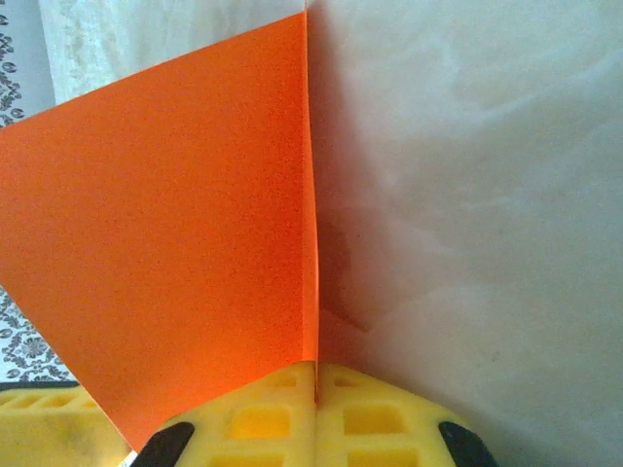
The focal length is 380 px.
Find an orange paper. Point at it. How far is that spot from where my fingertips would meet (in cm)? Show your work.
Where the fingertips would meet: at (314, 382), depth: about 9.3 cm
Orange paper: at (159, 221), depth: about 8.9 cm
Ahead = object depth - fingertip depth = 8.9 - 9.3 = -0.4 cm
Right of the fingertips: about -3.6 cm
Down from the fingertips: about -3.9 cm
Distance = sqrt(ahead^2 + right^2 + down^2) = sqrt((-0.4)^2 + (-3.6)^2 + (-3.9)^2) = 5.3 cm
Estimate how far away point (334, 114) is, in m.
0.088
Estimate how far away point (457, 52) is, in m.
0.063
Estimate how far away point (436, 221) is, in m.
0.071
